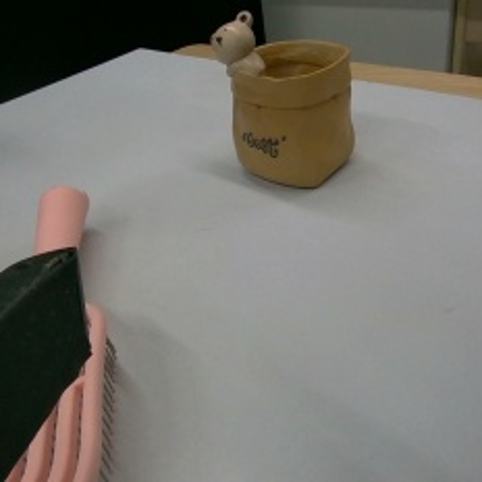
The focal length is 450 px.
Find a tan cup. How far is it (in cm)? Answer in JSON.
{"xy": [291, 102], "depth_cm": 26.6}
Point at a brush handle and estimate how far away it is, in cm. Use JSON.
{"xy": [63, 200], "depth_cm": 27.7}
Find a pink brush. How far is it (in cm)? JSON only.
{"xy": [65, 456], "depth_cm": 16.1}
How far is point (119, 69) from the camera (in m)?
0.613
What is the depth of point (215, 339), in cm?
21.4
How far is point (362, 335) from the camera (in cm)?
20.3
